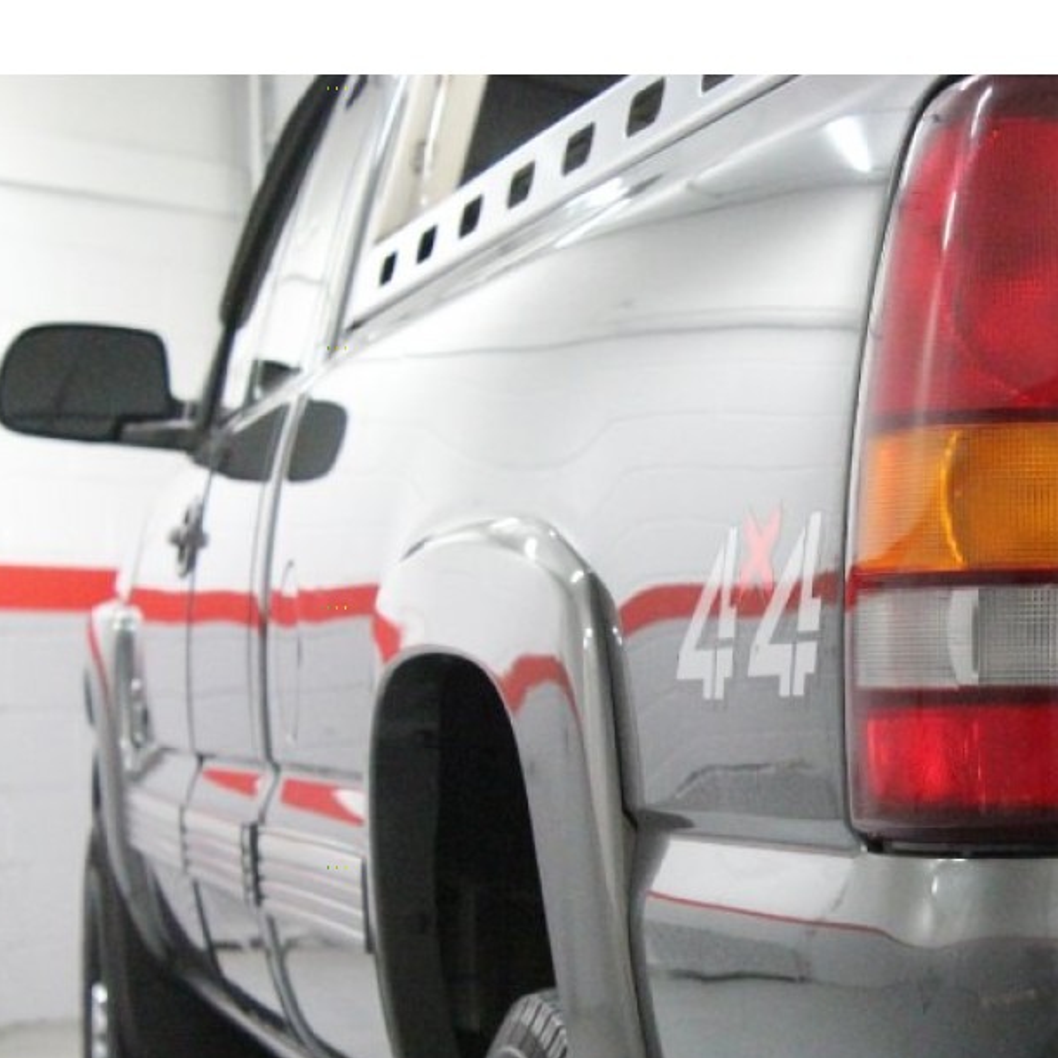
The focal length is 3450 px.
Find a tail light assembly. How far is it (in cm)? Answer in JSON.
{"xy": [1027, 477], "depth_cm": 210.6}
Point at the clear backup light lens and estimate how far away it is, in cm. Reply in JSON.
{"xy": [1001, 638], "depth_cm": 210.6}
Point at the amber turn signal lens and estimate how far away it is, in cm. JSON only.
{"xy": [1005, 497], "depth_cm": 210.6}
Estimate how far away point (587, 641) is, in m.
2.43
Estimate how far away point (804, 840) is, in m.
2.21
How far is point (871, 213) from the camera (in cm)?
219.4
